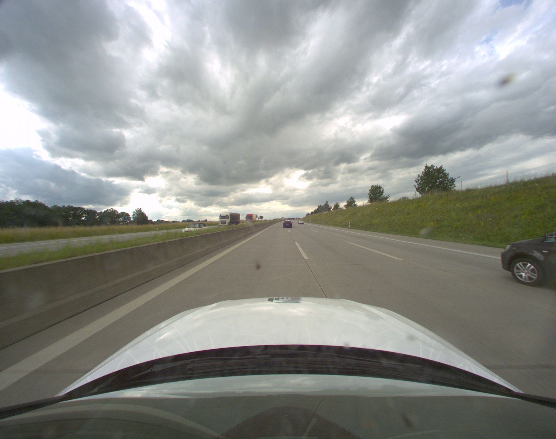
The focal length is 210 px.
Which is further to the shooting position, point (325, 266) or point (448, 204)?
point (448, 204)

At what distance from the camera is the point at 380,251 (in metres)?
9.77

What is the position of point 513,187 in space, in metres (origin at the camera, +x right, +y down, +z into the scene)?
(22.61, -2.97, 20.34)

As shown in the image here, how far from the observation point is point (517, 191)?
19.3m

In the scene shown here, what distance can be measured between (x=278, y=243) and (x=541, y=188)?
22387mm

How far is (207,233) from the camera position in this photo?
1050cm

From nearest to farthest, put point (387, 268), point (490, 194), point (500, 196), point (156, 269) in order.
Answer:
point (156, 269)
point (387, 268)
point (500, 196)
point (490, 194)

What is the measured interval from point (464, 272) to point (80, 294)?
8.74m

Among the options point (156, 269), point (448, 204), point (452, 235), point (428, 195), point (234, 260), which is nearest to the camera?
point (156, 269)

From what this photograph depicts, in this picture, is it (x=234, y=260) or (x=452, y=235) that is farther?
(x=452, y=235)

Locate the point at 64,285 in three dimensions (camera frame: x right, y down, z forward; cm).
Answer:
(-349, 107, 334)

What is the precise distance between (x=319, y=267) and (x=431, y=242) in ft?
35.6

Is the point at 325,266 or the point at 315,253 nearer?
the point at 325,266

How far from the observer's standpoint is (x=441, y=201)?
2726 centimetres

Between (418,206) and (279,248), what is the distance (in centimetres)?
2863

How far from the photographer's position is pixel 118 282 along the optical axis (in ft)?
14.4

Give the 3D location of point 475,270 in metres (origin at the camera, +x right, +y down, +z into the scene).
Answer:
(5.60, 1.49, 6.02)

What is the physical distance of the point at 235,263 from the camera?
7321 mm

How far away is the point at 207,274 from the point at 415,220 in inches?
1058

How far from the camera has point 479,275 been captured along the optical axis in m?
5.45

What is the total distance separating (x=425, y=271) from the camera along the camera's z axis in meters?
5.91

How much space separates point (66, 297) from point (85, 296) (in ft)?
1.04

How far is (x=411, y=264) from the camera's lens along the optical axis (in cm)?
687
